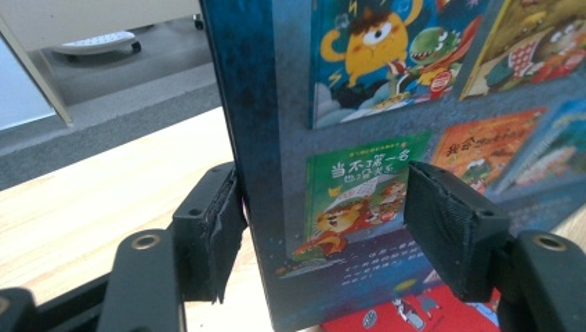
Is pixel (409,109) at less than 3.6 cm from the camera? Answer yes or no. No.
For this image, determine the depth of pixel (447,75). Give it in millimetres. 79 mm.
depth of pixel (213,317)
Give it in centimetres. 26 cm.
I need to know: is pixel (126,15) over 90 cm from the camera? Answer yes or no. Yes.
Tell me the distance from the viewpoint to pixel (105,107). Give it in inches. 55 in.
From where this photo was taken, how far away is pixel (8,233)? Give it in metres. 0.31 m.
